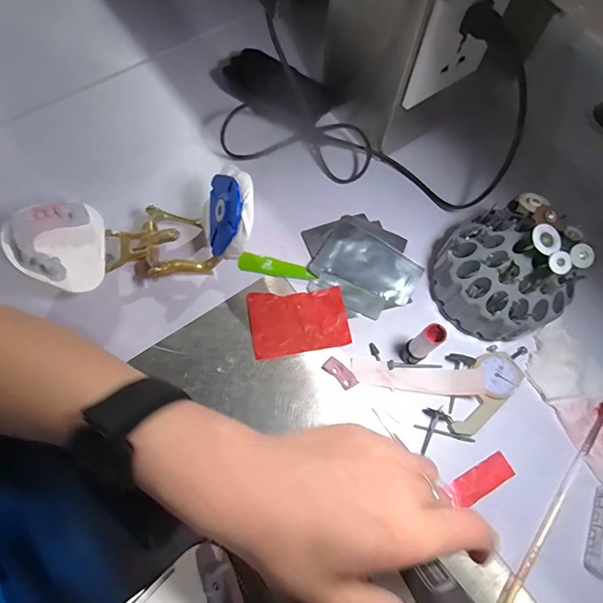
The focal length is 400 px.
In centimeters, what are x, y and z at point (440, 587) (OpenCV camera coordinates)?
(6.9, 14.3, 19.3)

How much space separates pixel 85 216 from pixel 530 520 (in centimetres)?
42.4

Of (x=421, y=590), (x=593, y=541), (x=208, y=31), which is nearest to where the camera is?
(x=421, y=590)

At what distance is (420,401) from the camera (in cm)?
32.8

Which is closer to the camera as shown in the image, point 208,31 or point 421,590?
point 421,590

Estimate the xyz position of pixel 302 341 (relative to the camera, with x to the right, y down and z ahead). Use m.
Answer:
(0.000, 0.035, 0.343)

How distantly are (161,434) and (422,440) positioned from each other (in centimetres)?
20.4

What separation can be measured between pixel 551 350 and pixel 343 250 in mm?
198

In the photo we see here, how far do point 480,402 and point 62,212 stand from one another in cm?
36.6

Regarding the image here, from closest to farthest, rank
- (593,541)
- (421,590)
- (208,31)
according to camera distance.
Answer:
(421,590), (593,541), (208,31)

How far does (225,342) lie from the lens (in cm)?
33.8

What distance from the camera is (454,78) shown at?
0.36m

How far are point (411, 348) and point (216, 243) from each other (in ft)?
0.58

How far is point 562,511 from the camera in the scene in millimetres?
301

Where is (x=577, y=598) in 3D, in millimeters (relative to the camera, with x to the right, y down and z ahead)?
(200, 215, 281)

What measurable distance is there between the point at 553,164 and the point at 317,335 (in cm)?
29.9

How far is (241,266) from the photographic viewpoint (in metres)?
0.37

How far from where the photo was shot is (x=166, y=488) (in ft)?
0.64

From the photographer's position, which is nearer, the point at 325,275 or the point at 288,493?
the point at 288,493

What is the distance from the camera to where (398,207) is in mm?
399

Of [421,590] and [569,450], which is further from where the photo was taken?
[569,450]

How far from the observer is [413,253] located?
38.2 cm

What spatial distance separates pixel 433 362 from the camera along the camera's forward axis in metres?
0.34
